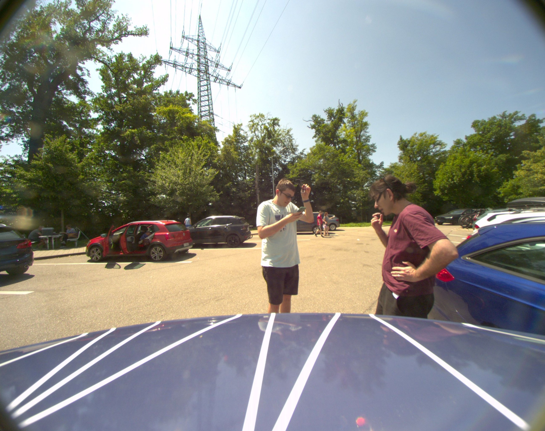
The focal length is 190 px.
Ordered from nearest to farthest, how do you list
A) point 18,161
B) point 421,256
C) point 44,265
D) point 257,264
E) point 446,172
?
1. point 421,256
2. point 257,264
3. point 44,265
4. point 18,161
5. point 446,172

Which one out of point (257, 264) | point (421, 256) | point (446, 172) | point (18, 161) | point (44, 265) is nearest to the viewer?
point (421, 256)

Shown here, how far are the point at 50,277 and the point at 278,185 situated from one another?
85.4ft

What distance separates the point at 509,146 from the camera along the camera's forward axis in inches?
1765

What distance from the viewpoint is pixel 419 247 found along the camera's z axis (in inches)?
44.6

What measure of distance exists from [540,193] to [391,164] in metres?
29.3

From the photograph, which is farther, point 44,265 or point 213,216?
point 213,216

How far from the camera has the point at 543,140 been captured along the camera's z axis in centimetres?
1373

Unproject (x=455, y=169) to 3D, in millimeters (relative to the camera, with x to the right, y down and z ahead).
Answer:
(23566, -6235, 24720)

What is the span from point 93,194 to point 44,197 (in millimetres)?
2077

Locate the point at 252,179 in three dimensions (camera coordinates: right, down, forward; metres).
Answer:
(-2.76, -5.02, 25.45)

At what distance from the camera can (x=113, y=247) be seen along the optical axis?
725 cm

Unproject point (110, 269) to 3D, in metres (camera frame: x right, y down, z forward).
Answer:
(-5.59, 1.78, 6.57)

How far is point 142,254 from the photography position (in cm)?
702

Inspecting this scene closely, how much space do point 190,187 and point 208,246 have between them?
22.2 feet

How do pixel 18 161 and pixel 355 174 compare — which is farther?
pixel 355 174

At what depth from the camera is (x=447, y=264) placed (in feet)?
4.04

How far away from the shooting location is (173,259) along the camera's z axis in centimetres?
781

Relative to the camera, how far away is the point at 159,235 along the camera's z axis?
6935 millimetres

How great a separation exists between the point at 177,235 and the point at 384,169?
42.2 metres

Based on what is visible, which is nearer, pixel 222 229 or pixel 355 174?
pixel 222 229

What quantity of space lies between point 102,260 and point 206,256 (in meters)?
3.62

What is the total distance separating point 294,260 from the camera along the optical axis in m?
2.15
